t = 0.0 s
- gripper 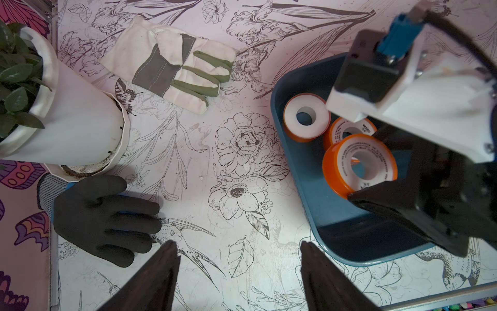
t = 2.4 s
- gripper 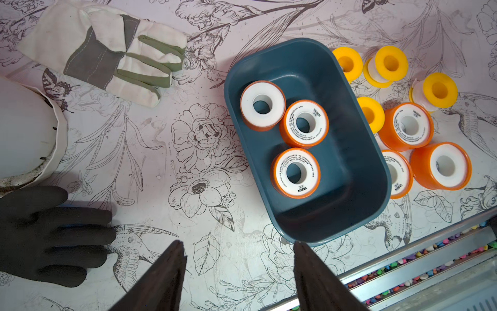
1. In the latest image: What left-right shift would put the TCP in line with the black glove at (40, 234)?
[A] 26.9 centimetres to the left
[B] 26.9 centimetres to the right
A
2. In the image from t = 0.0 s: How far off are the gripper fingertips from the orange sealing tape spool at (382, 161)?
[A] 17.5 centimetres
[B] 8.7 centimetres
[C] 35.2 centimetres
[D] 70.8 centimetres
A
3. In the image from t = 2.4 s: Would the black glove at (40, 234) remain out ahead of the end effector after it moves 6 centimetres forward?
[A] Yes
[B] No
A
